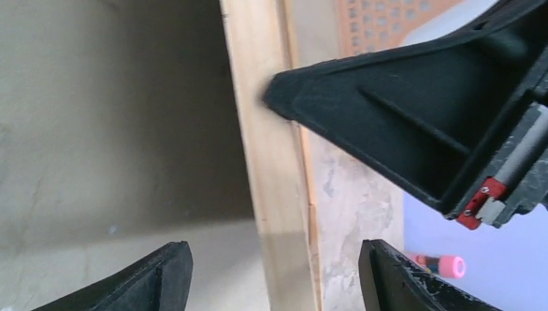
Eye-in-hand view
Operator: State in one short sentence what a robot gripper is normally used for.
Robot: A robot gripper is normally used for grasping and holding objects.
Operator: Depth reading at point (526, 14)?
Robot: About 13.3 centimetres.
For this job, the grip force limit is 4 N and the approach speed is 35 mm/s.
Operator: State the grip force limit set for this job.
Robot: The grip force limit is 4 N.
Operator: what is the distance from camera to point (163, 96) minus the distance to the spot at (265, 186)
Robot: About 17.1 centimetres.
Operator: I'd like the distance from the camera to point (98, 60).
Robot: About 29.3 centimetres.
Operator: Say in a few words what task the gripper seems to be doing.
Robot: Reaching toward a flat, pale strip
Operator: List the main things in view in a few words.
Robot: Black gripper parts, pale strip, grey speckled surface, pink cylindrical object
